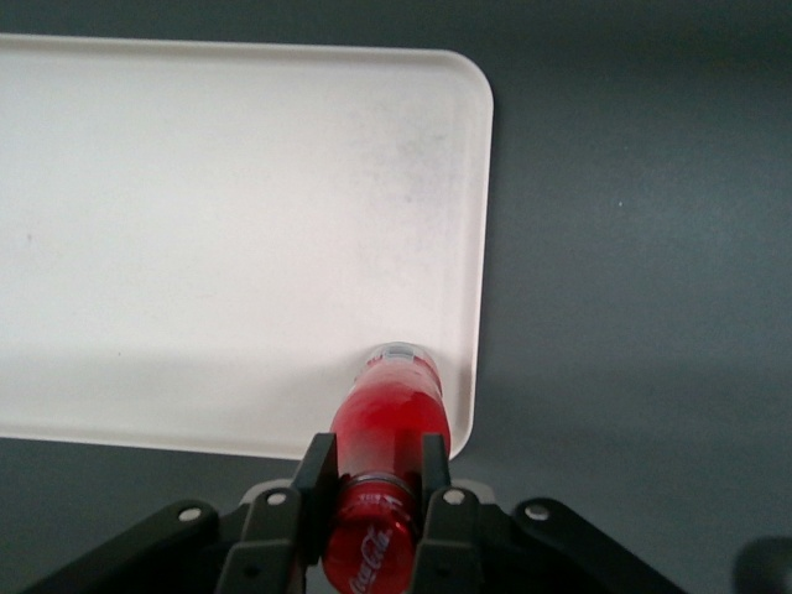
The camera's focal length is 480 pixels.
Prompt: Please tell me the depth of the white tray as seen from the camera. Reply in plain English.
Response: Estimated at 0.32 m.

